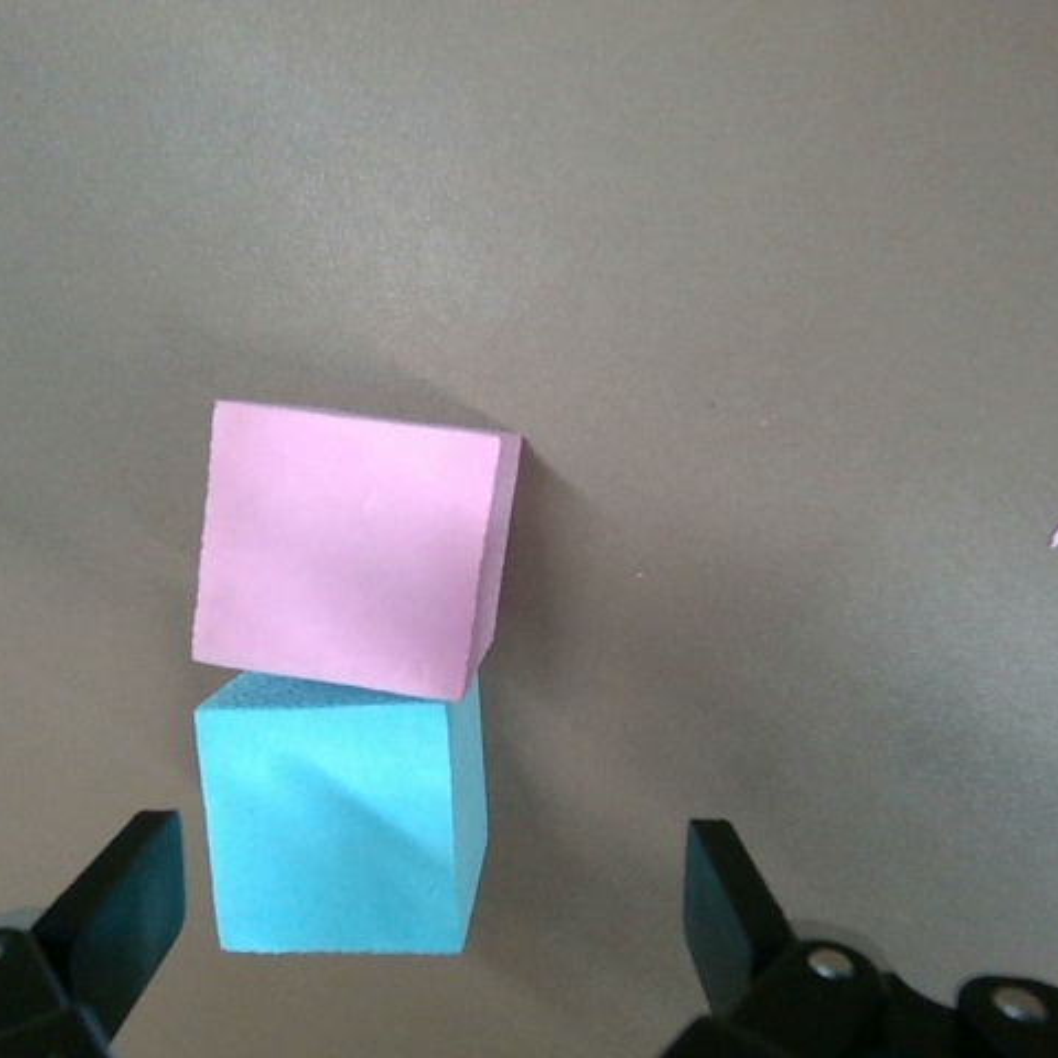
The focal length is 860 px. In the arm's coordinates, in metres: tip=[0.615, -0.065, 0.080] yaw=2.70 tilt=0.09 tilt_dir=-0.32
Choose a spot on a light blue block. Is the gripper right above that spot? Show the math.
Light blue block: at (342, 792)
Where the gripper would land: (458, 794)
Error right in the picture ≈ -0.026 m
Error up in the picture ≈ 0.002 m
Picture right, in the arm's axes = (cos(yaw), sin(yaw)) = (cos(2.70), sin(2.70)) = (-0.904, 0.427)
Picture up, in the arm's axes = (-sin(yaw), cos(yaw)) = (-0.427, -0.904)
Move = error right × picture right + error up × picture up = -0.026 × (-0.904, 0.427) + 0.002 × (-0.427, -0.904) = (0.023, -0.013) m
Goal = tip + move = (0.615, -0.065) + (0.023, -0.013) = (0.638, -0.078) m
Distance to move = √(0.023² + (-0.013)²) = 0.026 m
Lined up (within 0.02 m)? 0.026 ≥ 0.02, so no
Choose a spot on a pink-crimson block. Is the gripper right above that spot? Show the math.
Pink-crimson block: at (353, 530)
Where the gripper would land: (458, 794)
Error right in the picture ≈ -0.021 m
Error up in the picture ≈ 0.062 m
Picture right, in the arm's axes = (cos(yaw), sin(yaw)) = (cos(2.70), sin(2.70)) = (-0.904, 0.427)
Picture up, in the arm's axes = (-sin(yaw), cos(yaw)) = (-0.427, -0.904)
Move = error right × picture right + error up × picture up = -0.021 × (-0.904, 0.427) + 0.062 × (-0.427, -0.904) = (-0.007, -0.065) m
Goal = tip + move = (0.615, -0.065) + (-0.007, -0.065) = (0.608, -0.130) m
Distance to move = √((-0.007)² + (-0.065)²) = 0.065 m
Lined up (within 0.02 m)? 0.065 ≥ 0.02, so no
